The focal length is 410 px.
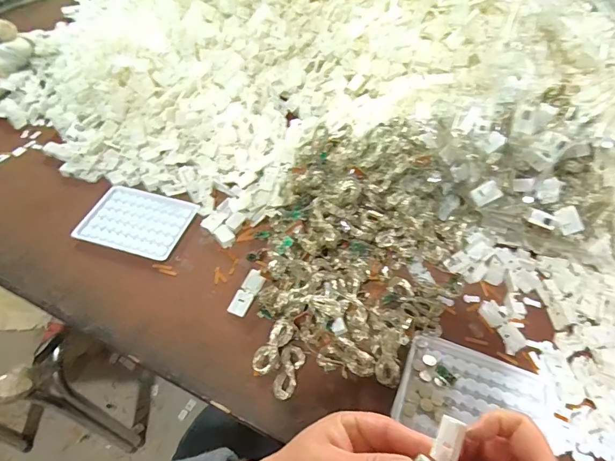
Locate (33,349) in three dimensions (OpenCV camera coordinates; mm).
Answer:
(-482, 209, 712)

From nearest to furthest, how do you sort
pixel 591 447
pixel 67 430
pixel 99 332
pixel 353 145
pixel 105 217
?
1. pixel 591 447
2. pixel 99 332
3. pixel 353 145
4. pixel 105 217
5. pixel 67 430

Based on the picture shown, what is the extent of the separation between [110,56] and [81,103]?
0.09m

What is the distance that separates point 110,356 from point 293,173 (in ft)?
3.27

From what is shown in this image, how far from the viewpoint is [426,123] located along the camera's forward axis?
1.842 feet

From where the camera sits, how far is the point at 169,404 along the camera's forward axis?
112.2cm

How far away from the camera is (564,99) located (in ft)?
1.50

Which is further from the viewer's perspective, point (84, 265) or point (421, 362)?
point (84, 265)

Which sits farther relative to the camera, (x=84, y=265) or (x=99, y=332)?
(x=84, y=265)

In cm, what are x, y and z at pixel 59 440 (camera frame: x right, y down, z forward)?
(-63.9, 54.3, 104.4)

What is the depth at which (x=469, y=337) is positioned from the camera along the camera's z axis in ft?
1.41

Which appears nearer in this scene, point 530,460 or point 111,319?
point 530,460

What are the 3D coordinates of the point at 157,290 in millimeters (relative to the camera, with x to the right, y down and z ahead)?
(-172, 69, 465)

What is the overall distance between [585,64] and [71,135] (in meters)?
0.74

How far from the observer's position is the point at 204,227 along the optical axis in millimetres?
519

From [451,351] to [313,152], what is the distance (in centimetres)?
27.7

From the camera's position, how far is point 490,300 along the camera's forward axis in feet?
1.46

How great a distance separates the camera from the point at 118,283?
47.0cm

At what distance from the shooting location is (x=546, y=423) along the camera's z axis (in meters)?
0.37

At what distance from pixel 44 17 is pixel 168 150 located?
586 mm

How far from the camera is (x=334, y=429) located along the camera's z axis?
29.2 cm

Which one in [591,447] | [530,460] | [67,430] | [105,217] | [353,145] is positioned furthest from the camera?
[67,430]

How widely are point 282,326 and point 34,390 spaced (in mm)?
564
